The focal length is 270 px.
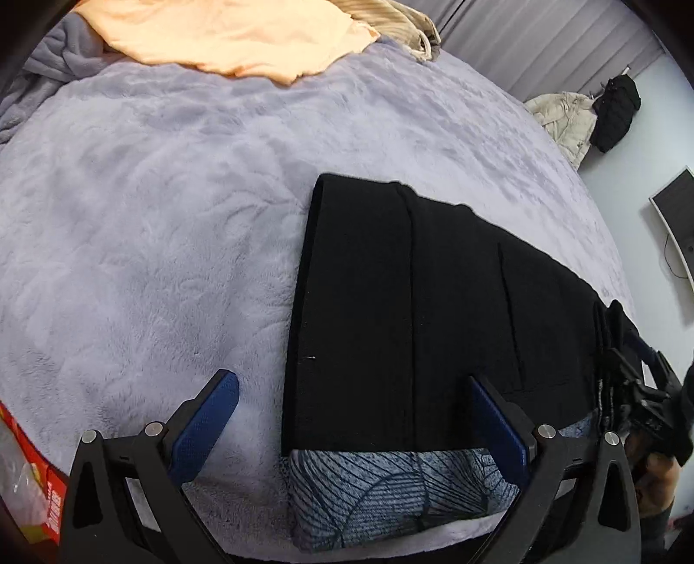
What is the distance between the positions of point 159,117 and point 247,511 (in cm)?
24.4

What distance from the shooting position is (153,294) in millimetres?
88

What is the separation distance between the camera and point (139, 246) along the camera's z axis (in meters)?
0.09

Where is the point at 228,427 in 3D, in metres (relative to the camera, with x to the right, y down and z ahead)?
(-0.045, 0.049, 0.084)

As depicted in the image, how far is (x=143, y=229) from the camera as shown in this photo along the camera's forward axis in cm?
9.6

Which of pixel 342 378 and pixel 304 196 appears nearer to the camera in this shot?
pixel 342 378

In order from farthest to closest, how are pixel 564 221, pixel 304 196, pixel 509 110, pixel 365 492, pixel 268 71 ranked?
pixel 509 110, pixel 564 221, pixel 268 71, pixel 304 196, pixel 365 492

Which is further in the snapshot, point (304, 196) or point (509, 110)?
point (509, 110)

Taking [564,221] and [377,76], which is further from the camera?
[564,221]

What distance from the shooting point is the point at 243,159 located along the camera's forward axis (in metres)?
0.14

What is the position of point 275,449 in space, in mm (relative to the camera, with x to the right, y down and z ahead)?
(-28, 58, 87)

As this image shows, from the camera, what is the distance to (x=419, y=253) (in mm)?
125

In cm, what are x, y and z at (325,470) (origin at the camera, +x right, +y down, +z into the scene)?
(-0.8, 6.2, 7.9)

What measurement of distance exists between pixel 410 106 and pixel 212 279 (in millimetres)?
314

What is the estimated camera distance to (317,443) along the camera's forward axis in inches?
3.33

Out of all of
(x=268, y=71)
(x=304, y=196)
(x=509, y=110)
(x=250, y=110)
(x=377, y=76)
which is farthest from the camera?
(x=509, y=110)

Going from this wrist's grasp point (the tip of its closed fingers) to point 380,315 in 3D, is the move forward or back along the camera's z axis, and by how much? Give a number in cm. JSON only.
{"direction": "back", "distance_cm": 2.0}

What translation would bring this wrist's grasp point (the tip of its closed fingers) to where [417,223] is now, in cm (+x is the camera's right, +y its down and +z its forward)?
(3.6, -7.2, 0.2)

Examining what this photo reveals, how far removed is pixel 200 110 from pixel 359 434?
0.23 m

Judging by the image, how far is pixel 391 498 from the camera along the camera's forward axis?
0.250 ft

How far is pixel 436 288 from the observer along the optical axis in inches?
4.68

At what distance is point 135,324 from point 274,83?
9.93 inches

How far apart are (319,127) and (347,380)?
185 mm

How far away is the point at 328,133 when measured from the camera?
18.1cm

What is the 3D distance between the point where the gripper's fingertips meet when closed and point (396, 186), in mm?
102

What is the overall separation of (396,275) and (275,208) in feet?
0.23

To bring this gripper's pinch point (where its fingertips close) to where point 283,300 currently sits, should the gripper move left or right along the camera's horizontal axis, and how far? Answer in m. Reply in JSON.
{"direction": "left", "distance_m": 0.028}
